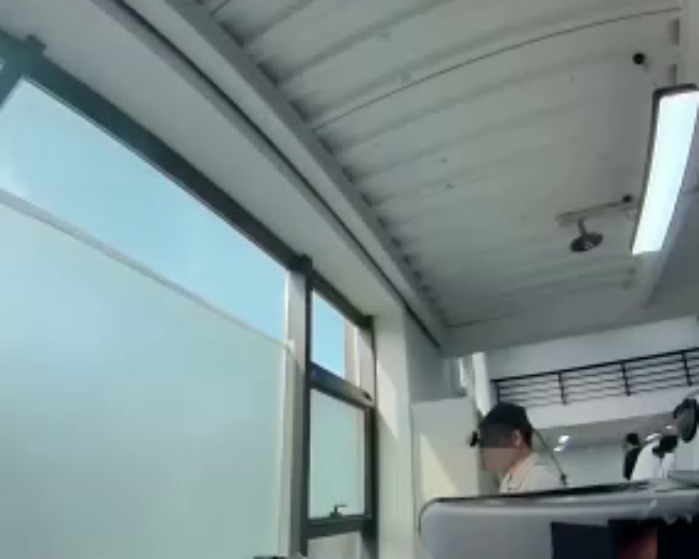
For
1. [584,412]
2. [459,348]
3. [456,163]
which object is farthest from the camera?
[584,412]

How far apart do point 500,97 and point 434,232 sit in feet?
3.390

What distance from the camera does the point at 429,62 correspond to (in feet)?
5.290

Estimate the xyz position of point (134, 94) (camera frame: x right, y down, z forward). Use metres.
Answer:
(-0.775, -0.755, 1.275)

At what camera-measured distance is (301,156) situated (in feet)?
5.806

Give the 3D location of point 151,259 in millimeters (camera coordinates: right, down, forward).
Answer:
(-736, -102, 1301)

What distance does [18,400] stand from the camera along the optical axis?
0.710 m

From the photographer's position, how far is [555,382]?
6422 millimetres

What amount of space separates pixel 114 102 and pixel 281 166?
2.503ft

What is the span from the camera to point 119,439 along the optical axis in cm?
94.8

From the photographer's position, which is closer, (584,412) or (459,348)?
(459,348)

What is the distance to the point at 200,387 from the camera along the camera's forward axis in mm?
1329

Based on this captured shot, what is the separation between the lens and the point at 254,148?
5.197ft

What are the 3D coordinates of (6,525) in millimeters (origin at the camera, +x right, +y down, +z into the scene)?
(-858, 583, 547)

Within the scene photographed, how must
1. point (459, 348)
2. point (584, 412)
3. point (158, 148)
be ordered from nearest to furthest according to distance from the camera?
point (158, 148) < point (459, 348) < point (584, 412)

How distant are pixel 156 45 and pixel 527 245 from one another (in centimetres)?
254.3

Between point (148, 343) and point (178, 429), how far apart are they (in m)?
0.338

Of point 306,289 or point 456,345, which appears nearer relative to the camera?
point 306,289

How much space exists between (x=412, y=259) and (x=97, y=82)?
225.3cm

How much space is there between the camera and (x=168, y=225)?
1.440 meters

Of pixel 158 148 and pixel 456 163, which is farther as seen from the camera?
pixel 456 163

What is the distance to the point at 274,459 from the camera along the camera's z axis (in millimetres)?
1588

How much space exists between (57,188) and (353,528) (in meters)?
2.271
